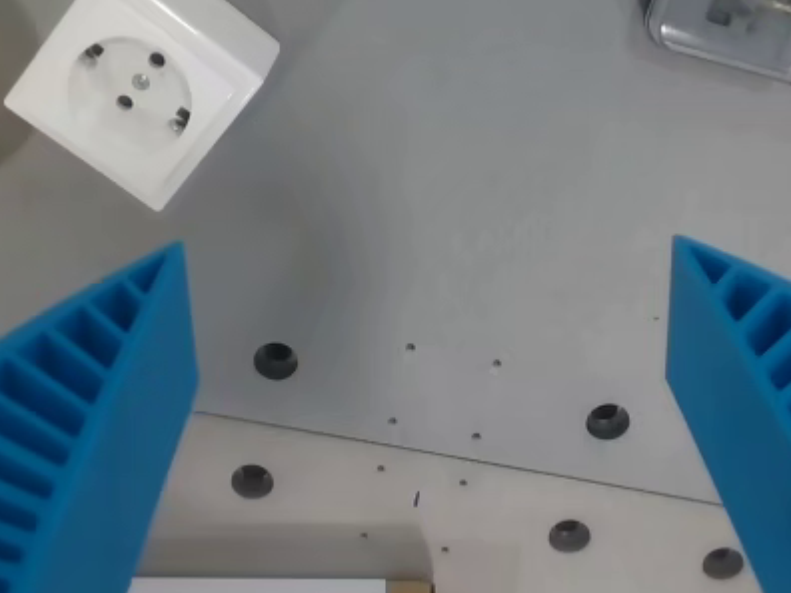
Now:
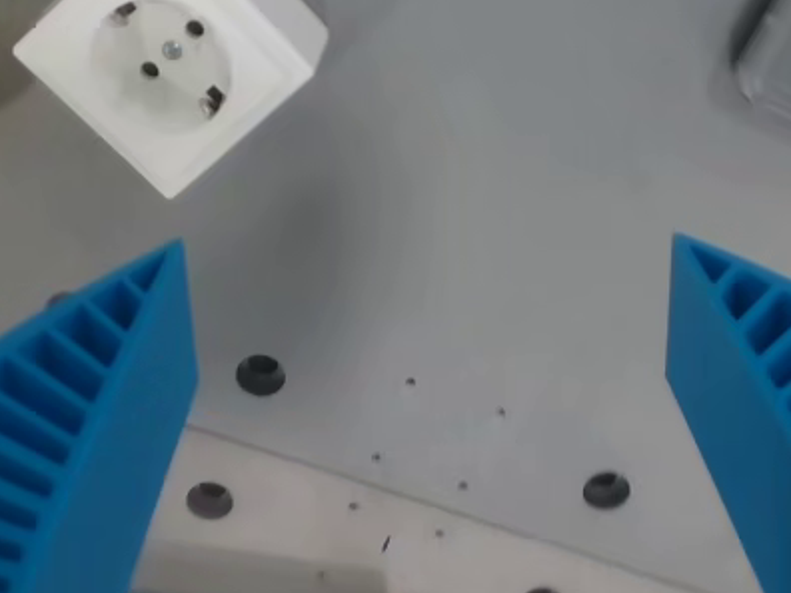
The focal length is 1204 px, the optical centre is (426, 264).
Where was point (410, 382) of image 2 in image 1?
[410, 347]
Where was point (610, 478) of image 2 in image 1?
[611, 410]
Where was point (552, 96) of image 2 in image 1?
[489, 71]
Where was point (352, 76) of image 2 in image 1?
[308, 81]
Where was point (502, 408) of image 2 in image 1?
[497, 360]
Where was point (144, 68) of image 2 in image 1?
[120, 101]
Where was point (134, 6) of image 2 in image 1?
[102, 48]
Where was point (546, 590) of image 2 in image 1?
[571, 521]
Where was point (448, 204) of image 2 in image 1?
[414, 182]
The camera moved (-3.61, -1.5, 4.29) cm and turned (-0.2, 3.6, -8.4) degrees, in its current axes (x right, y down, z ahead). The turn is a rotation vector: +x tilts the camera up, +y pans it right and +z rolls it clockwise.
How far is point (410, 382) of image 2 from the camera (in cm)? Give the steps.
Same point in image 1: (410, 347)
Lens distortion: small
Without the rotation = (410, 347) rotated by (0.2, -3.6, 8.4) degrees = (323, 334)
Disparity in x = 323 - 410 = -87 px
Pixels from centre = 323 - 426 = -103 px
Depth = (focal length * move right - pixels from centre * move ahead) / disparity = (1204 * (-3.61) - (-103) * 4.29) / (-87) = (-4346.44 - (-441.87)) / (-87) = -3904.57 / (-87) = 44.9 cm
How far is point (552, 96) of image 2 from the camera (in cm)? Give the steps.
Same point in image 1: (489, 71)
Lens distortion: small
Without the rotation = (489, 71) rotated by (0.2, -3.6, 8.4) degrees = (441, 73)
Disparity in x = 441 - 552 = -111 px
Pixels from centre = 441 - 426 = 15 px
Depth = (focal length * move right - pixels from centre * move ahead) / disparity = (1204 * (-3.61) - 15 * 4.29) / (-111) = (-4346.44 - 64.35) / (-111) = -4410.79 / (-111) = 39.7 cm
